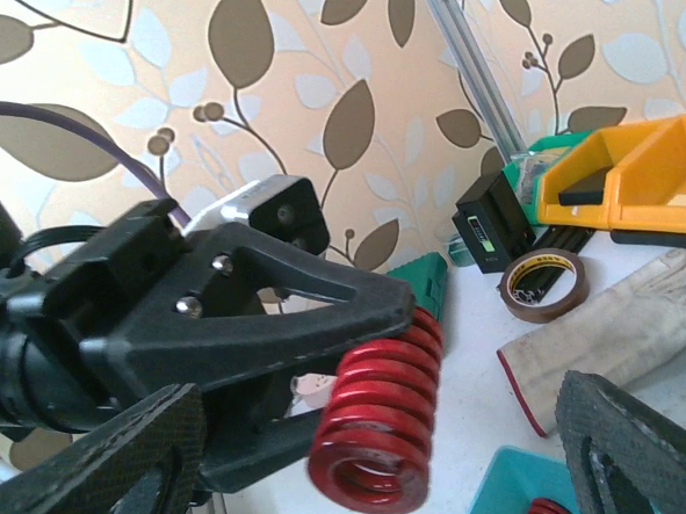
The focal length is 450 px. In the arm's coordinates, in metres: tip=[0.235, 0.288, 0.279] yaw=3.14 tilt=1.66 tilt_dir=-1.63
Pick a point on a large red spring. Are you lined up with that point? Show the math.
Large red spring: at (369, 453)
Where the gripper would land, going straight down: (412, 455)
Gap right in the image ≈ -0.008 m
Gap up in the image ≈ 0.002 m
Image right, in the arm's axes = (cos(yaw), sin(yaw)) = (cos(3.14), sin(3.14)) = (-1.000, 0.002)
Image up, in the arm's axes = (-sin(yaw), cos(yaw)) = (-0.002, -1.000)
Move = gap right * image right + gap up * image up = -0.008 * (-1.000, 0.002) + 0.002 * (-0.002, -1.000) = (0.008, -0.002) m
New position = tip + move = (0.235, 0.288) + (0.008, -0.002) = (0.243, 0.286) m
Length of the move = sqrt(0.008^2 + (-0.002)^2) = 0.008 m
Lined up (within 0.02 m)? 0.008 < 0.02, so yes
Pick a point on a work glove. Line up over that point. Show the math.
Work glove: at (638, 323)
Where the gripper would land, going straight down: (412, 455)
Gap right in the image ≈ 0.132 m
Gap up in the image ≈ 0.277 m
Image right, in the arm's axes = (cos(yaw), sin(yaw)) = (cos(3.14), sin(3.14)) = (-1.000, 0.002)
Image up, in the arm's axes = (-sin(yaw), cos(yaw)) = (-0.002, -1.000)
Move = gap right * image right + gap up * image up = 0.132 * (-1.000, 0.002) + 0.277 * (-0.002, -1.000) = (-0.133, -0.277) m
New position = tip + move = (0.235, 0.288) + (-0.133, -0.277) = (0.102, 0.011) m
Length of the move = sqrt((-0.133)^2 + (-0.277)^2) = 0.307 m
Lined up to begin with (within 0.02 m)? 0.307 >= 0.02, so no
